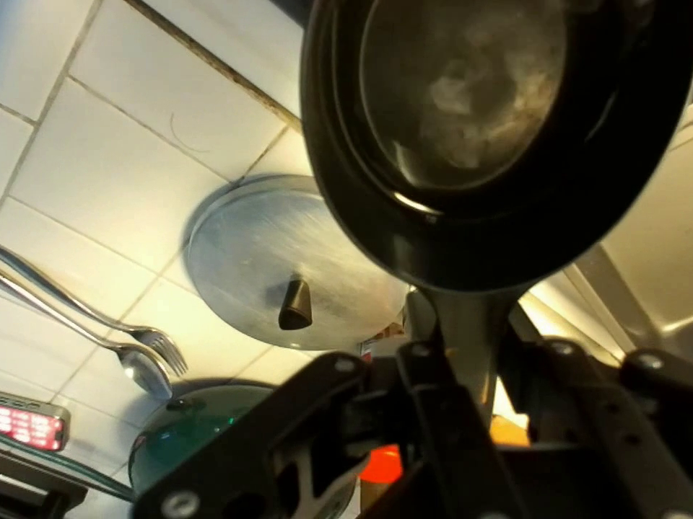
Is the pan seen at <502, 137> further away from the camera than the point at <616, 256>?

No.

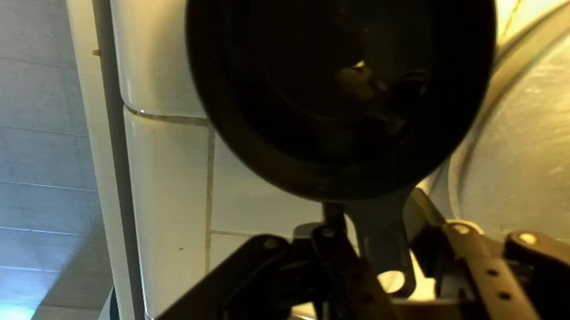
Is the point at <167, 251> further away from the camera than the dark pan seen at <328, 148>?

Yes.

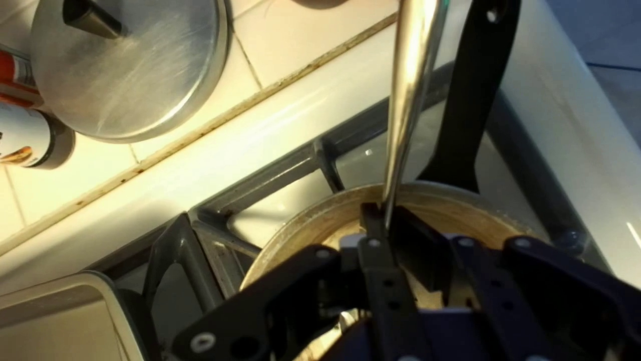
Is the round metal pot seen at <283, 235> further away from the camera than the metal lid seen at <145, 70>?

No.

